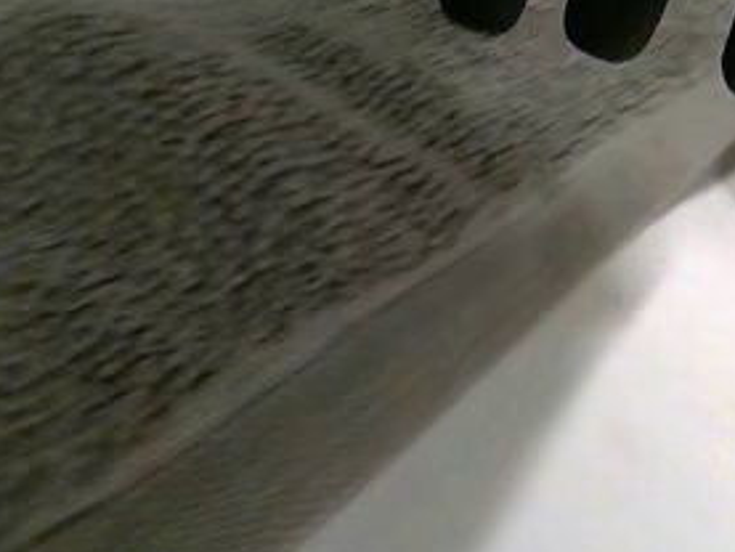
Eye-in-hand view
Q: What's the distance from my viewpoint to the spot at pixel <351, 473>?
A: 11.9 cm.
Q: Compare the depth of the spot at pixel <468, 417> and the spot at pixel <704, 338>; which is closer to the camera?
A: The spot at pixel <468, 417>.
Q: Is the spot at pixel <553, 497> nearer than 20 cm to the camera or not?
A: Yep.
Q: Depth estimate for the spot at pixel <582, 545>, please.
A: 13.4 cm.
Q: Measure the straight-line distance from the spot at pixel <553, 497> to the spot at pixel <184, 500>.
A: 5.4 cm.
